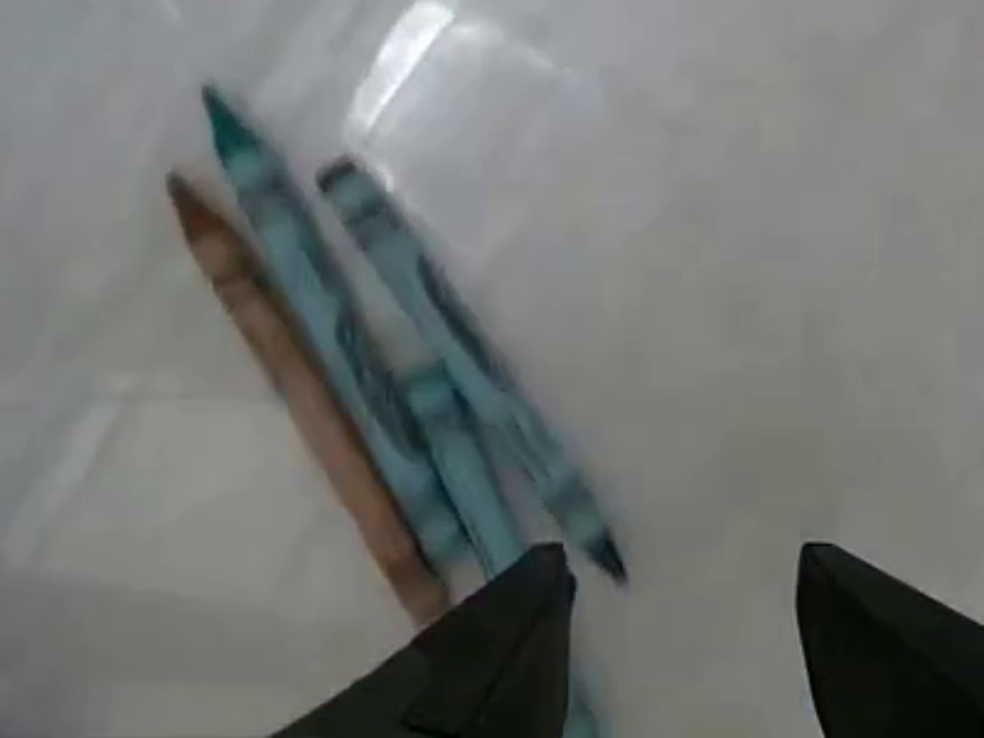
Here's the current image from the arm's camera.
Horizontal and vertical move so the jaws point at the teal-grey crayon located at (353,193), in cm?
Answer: The offset is 5.2 cm left and 5.0 cm up.
